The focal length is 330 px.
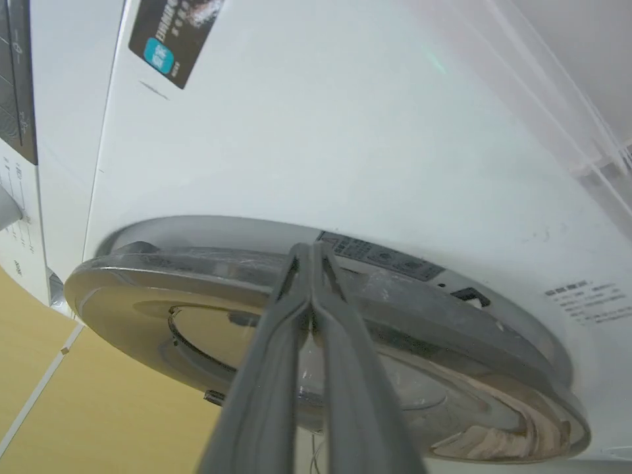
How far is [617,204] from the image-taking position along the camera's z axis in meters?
0.138

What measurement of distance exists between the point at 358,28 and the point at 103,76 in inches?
4.62

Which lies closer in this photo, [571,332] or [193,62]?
[193,62]

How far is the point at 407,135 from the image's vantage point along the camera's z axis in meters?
0.120

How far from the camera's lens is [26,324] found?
0.957 meters

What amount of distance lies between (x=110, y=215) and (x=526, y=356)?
0.897 ft

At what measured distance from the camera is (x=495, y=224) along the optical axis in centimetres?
14.4

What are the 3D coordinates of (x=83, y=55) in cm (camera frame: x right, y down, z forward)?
(-10.3, -8.0, 13.5)

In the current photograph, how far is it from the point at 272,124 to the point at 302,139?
1.4cm

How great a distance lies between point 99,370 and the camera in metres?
1.015

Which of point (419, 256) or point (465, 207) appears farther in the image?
point (419, 256)

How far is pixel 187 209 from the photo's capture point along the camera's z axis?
7.59 inches

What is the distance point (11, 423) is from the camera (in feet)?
2.929

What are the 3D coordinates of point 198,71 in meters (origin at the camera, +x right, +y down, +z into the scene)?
(-0.046, -0.065, 0.123)

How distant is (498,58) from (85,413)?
1328 millimetres

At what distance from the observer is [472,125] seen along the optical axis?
0.112 m

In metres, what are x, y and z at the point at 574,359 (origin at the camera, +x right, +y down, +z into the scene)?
(0.177, 0.084, 0.224)

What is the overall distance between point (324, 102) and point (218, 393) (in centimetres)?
50.0

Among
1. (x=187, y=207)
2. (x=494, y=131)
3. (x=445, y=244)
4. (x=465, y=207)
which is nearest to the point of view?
(x=494, y=131)

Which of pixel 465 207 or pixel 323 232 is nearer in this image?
pixel 465 207

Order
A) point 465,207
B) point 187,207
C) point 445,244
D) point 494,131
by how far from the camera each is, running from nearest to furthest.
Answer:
point 494,131, point 465,207, point 445,244, point 187,207

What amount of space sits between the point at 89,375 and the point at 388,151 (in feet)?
4.111

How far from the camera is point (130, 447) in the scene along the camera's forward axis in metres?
1.004
